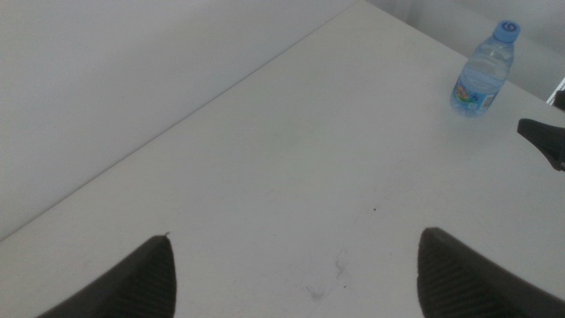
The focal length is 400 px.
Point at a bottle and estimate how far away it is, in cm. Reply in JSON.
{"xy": [485, 71], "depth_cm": 56.8}
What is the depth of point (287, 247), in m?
0.565
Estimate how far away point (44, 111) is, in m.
0.508
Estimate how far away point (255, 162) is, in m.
0.652
